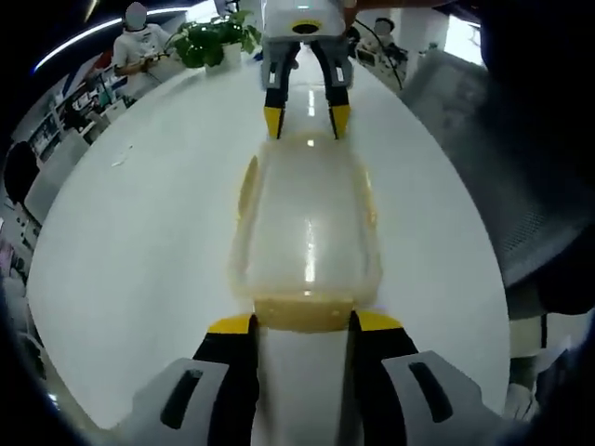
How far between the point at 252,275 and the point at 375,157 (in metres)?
0.185

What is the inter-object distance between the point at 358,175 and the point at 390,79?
399.5 cm

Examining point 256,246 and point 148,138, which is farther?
point 148,138

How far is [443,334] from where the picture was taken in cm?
10.6

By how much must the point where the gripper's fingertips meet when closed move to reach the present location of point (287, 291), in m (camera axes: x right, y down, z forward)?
(-0.008, -0.002, 0.009)

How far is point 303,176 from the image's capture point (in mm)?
196

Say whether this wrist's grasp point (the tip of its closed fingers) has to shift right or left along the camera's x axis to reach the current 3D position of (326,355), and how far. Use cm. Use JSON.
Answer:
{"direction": "right", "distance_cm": 1.8}

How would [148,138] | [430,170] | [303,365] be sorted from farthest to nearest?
[148,138] → [430,170] → [303,365]

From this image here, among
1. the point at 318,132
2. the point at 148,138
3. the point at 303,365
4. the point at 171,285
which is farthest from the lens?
the point at 148,138

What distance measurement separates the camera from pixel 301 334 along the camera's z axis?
0.117 meters

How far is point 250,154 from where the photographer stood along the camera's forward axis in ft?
0.718

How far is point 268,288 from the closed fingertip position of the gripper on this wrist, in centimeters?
2.5

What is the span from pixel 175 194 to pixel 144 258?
0.267ft

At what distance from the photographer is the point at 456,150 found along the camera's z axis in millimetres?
237

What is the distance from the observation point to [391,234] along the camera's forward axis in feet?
0.516

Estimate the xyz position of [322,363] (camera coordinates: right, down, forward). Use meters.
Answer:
(0.013, 0.092, 0.105)

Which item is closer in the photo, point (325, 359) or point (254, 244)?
point (325, 359)

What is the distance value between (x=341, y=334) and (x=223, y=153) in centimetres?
23.3

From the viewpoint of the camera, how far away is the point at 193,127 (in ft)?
0.916

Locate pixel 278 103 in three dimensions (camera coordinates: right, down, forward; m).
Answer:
(-0.028, -0.136, 0.194)

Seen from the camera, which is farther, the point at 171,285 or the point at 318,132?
the point at 318,132

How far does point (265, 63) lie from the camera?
6.56 inches

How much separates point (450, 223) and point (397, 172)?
8.3 cm

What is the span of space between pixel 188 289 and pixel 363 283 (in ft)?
0.447

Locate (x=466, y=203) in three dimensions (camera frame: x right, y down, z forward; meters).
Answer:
(0.197, -0.024, 0.177)

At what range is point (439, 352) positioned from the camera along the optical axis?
0.323ft

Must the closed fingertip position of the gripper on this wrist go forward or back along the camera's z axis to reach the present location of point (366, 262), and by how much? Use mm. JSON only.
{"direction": "forward", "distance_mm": 20}
